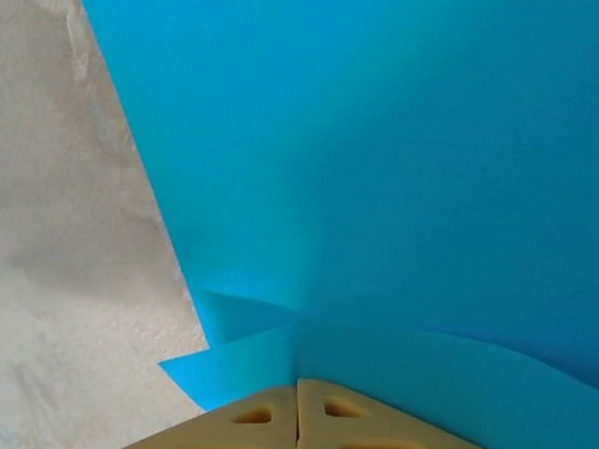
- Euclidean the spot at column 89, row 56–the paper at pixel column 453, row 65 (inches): 2.7
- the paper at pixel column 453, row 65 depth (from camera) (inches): 2.3
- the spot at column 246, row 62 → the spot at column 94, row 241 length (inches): 2.6
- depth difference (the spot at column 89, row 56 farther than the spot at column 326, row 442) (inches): 1.1
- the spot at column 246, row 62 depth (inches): 3.0
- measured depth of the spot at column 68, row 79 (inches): 4.3
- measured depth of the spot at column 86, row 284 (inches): 5.4
